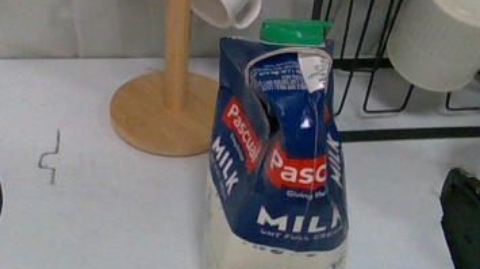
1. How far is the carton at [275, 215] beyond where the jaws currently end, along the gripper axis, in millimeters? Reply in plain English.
The carton: 99 mm.
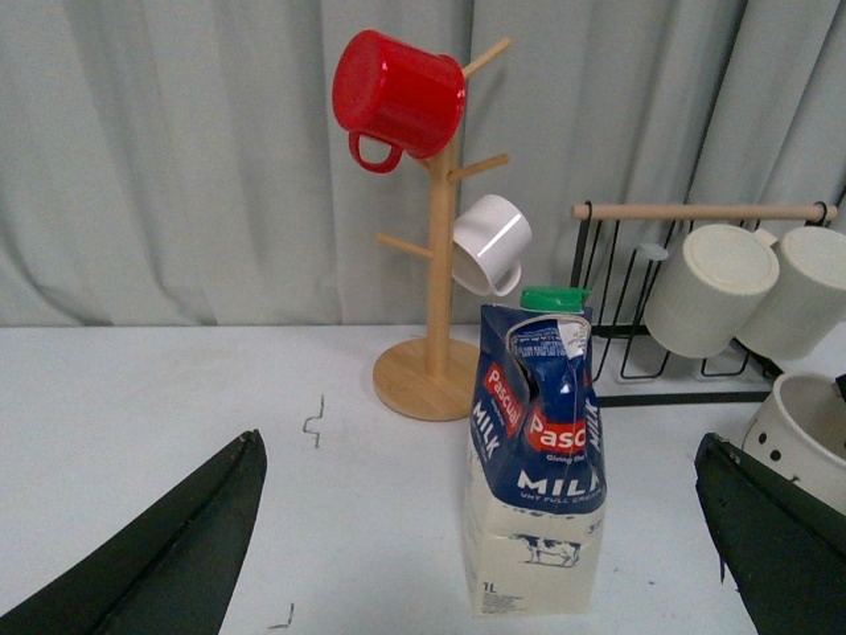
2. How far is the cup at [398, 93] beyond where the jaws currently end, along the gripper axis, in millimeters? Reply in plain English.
The cup at [398, 93]: 288 mm.
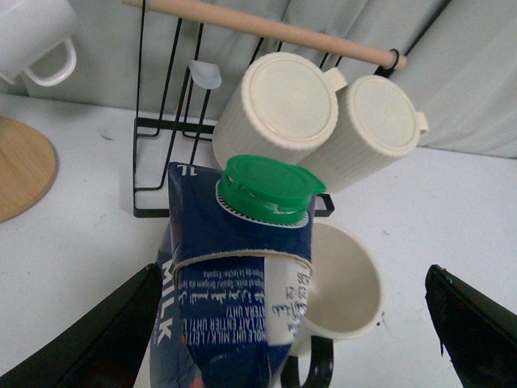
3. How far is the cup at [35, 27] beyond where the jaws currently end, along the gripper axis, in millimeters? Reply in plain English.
The cup at [35, 27]: 160 mm.
